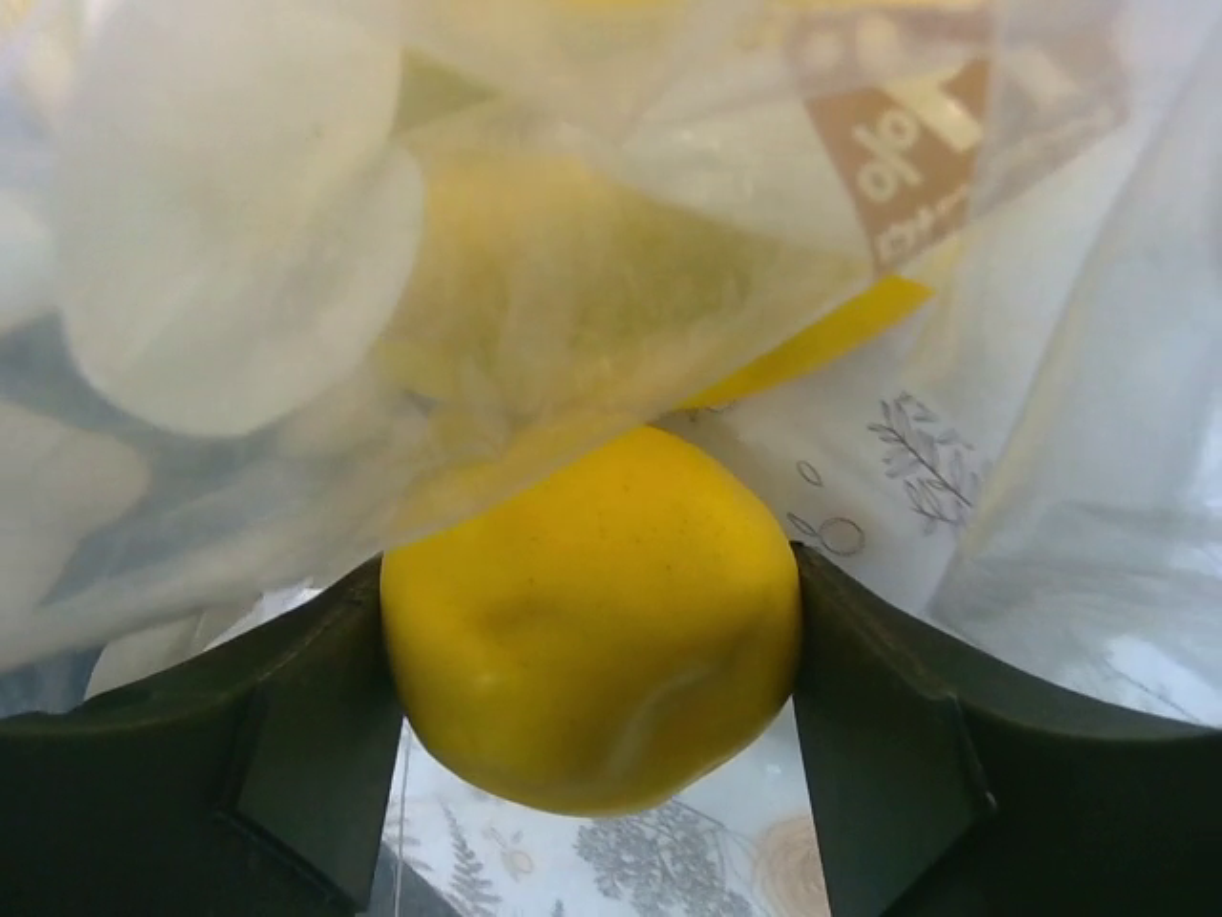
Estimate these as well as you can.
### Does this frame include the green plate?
No.

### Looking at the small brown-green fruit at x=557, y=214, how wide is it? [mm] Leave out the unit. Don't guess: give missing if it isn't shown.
missing

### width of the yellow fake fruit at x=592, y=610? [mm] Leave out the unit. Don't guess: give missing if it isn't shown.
66

